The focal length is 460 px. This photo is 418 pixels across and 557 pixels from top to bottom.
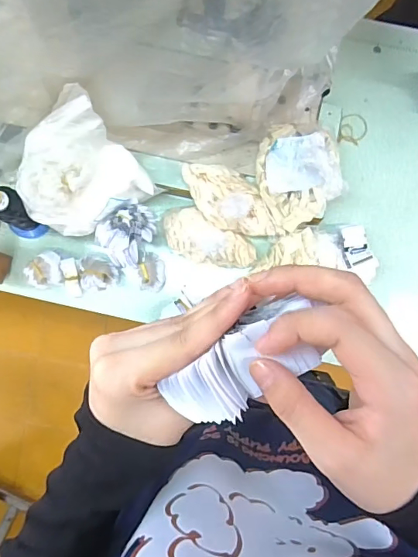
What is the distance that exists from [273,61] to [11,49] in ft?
0.987

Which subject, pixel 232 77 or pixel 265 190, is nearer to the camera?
pixel 232 77

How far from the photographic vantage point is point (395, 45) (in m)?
0.696

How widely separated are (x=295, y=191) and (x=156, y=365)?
0.450m

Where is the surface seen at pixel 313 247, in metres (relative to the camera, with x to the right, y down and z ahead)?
(0.148, -0.044, 0.644)

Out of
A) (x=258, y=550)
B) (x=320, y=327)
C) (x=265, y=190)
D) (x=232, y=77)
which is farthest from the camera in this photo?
(x=265, y=190)

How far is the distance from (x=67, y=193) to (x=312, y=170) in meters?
0.321

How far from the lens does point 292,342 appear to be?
0.670 ft

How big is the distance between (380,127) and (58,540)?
672mm

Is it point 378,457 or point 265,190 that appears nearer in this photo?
point 378,457

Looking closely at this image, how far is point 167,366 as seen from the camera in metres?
0.228

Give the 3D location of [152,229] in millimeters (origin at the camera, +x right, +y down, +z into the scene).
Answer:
(-78, -68, 629)

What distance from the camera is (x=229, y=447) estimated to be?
13.09 inches

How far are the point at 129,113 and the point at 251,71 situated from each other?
157 mm

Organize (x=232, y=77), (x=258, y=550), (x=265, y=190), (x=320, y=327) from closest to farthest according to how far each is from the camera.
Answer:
(x=320, y=327)
(x=258, y=550)
(x=232, y=77)
(x=265, y=190)

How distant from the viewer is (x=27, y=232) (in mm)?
680

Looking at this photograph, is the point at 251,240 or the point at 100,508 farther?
the point at 251,240

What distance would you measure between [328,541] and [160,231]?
48.6cm

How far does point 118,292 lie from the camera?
27.45 inches

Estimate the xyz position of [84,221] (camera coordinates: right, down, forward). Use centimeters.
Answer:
(-17.0, -7.8, 62.1)

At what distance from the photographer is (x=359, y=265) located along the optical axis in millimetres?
651

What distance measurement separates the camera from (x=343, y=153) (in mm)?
693

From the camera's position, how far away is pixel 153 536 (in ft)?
0.811
